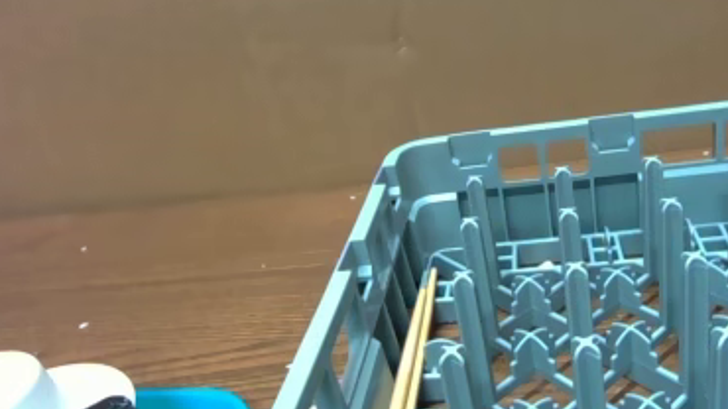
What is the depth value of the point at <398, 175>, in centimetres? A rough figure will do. ~42 centimetres
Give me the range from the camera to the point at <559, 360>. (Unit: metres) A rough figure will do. ~0.37 metres
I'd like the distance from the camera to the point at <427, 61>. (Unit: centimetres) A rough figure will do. ~59 centimetres
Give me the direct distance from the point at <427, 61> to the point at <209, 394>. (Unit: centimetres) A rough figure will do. ~35 centimetres
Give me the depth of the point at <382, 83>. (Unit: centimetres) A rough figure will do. ~61 centimetres
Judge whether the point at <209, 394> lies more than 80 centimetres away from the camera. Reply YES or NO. NO
